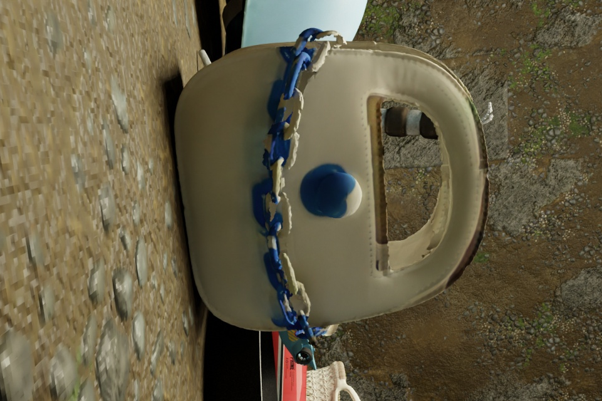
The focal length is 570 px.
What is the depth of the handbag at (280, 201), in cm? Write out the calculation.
Endpoints: (179, 183), (487, 183)
Real size ≈ 20.1 cm
Apparent size = 487 − 179 = 308 px
Depth = focal length × real size / apparent size = 570 × 20.1 / 308 = 37.2 cm
